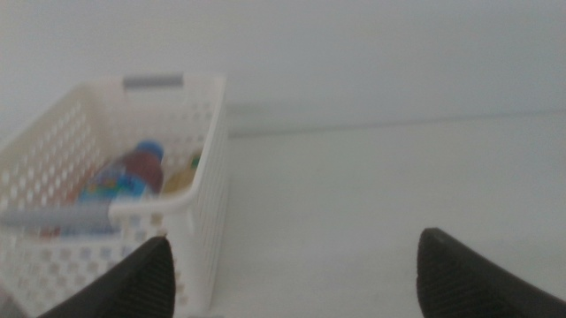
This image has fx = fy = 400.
Operator: Is the bottle at 128,177 on the left or right of the gripper as seen in the photo?
Robot: left
Operator: What's the horizontal offset of the blue cap at 150,146 from the tool tip in this view in cm? Just the number. Count left as positive.
Robot: +16.1
